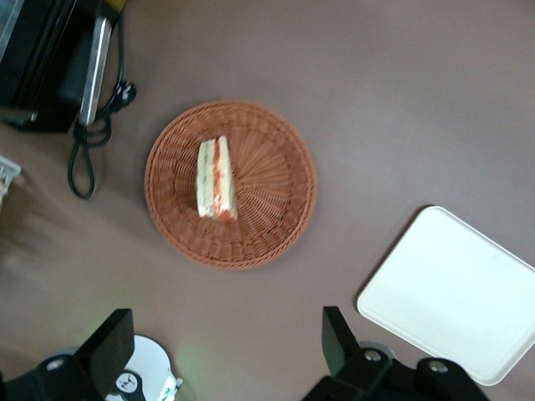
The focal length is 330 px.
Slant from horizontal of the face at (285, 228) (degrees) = 55
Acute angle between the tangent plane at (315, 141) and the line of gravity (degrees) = 90
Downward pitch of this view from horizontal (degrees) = 79
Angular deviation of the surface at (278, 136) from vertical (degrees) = 35
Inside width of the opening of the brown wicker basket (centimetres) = 27.5
